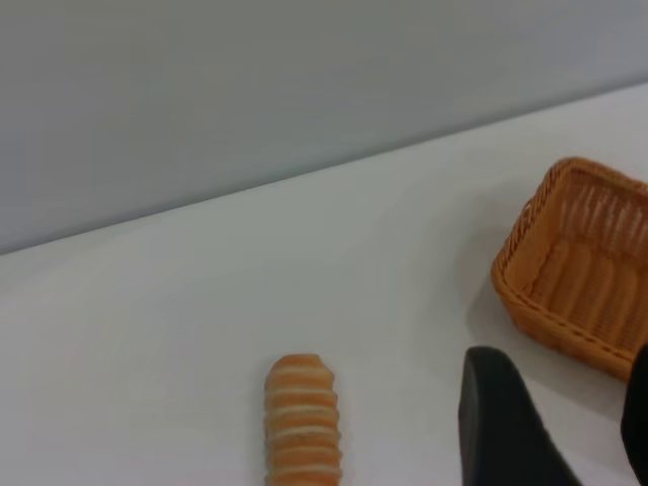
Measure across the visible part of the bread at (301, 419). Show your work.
True size ≈ 6.5 cm
Edge pixels: (263, 421), (339, 419)
Apparent size = √((339 - 263)² + (421 - 419)²) = 76 px
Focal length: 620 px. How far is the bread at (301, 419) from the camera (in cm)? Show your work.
Depth = focal length · true size / apparent size = 620 · 6.5 / 76 = 53.0 cm
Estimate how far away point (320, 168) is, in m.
0.800
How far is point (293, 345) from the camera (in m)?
0.609
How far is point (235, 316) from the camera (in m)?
0.631
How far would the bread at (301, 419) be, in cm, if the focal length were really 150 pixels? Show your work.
Depth = focal length · true size / apparent size = 150 · 6.5 / 76 = 12.8 cm
